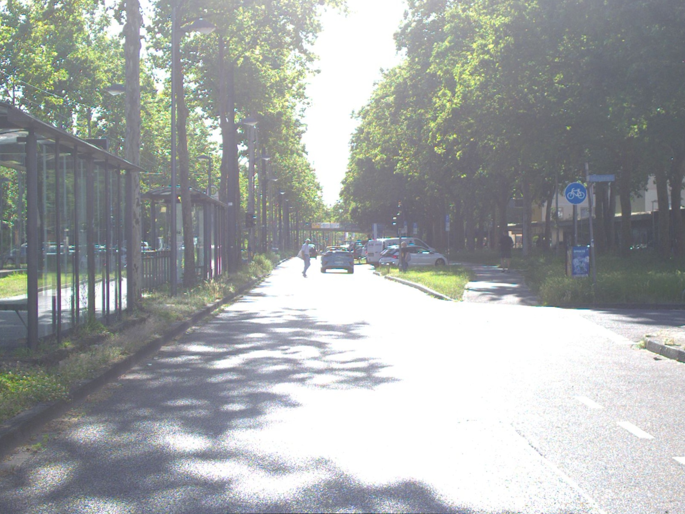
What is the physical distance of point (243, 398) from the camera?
566 inches

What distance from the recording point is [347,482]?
30.9ft

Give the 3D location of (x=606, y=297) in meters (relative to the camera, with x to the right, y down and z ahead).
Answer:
(6.35, 0.95, 35.35)

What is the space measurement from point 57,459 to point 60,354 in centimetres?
546

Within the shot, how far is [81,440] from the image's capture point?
11.3m

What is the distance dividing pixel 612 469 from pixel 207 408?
4687 millimetres

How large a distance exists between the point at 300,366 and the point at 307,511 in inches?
370

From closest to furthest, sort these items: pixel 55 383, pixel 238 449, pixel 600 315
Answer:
1. pixel 238 449
2. pixel 55 383
3. pixel 600 315

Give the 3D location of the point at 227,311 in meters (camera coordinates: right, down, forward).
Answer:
(-2.47, 1.15, 31.39)

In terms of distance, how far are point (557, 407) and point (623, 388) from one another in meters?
2.13

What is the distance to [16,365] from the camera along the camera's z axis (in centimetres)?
1465

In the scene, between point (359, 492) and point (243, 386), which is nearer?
point (359, 492)

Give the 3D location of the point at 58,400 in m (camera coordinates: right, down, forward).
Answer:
(-2.42, 1.21, 12.48)

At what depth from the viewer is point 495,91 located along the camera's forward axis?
51589 mm

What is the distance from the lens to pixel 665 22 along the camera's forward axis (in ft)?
124

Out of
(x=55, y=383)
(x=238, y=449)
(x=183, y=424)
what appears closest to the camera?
(x=238, y=449)

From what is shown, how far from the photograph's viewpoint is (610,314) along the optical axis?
1170 inches

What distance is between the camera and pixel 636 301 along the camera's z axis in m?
34.6

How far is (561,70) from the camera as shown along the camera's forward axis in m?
52.7

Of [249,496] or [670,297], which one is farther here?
[670,297]

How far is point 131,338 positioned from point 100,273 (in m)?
0.95

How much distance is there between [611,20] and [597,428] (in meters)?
33.6

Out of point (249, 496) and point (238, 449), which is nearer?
point (249, 496)
